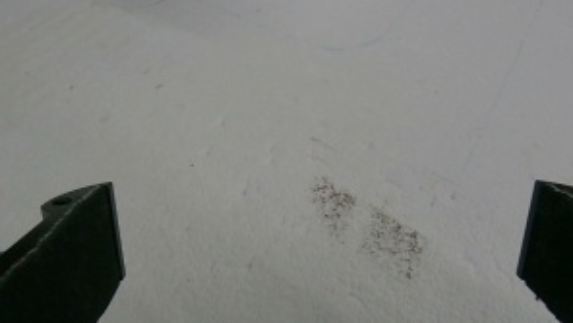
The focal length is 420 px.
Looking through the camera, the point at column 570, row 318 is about 0.083 m away.
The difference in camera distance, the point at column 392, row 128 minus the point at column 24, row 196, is 0.035 m.
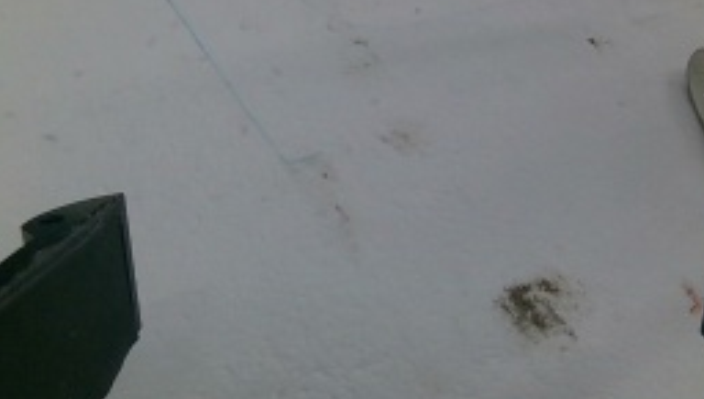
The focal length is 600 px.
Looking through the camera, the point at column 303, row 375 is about 0.153 m away.
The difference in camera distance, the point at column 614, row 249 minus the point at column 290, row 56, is -0.035 m.
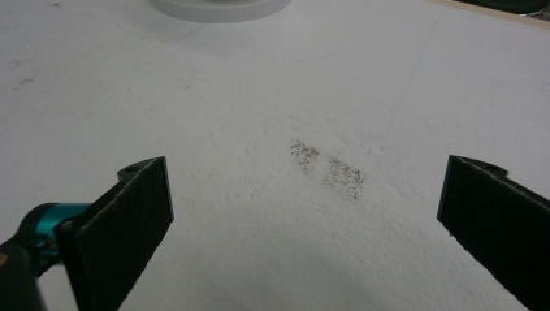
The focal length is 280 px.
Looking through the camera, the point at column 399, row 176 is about 0.168 m away.
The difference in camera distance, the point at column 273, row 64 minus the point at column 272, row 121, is 0.045 m.
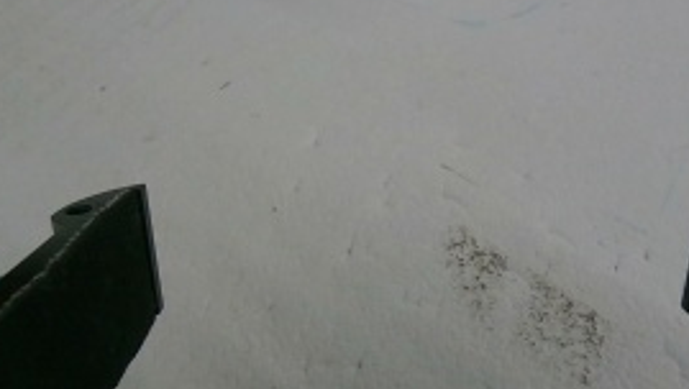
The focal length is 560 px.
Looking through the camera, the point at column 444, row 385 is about 0.142 m away.
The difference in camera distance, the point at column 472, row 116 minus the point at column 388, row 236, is 0.025 m.
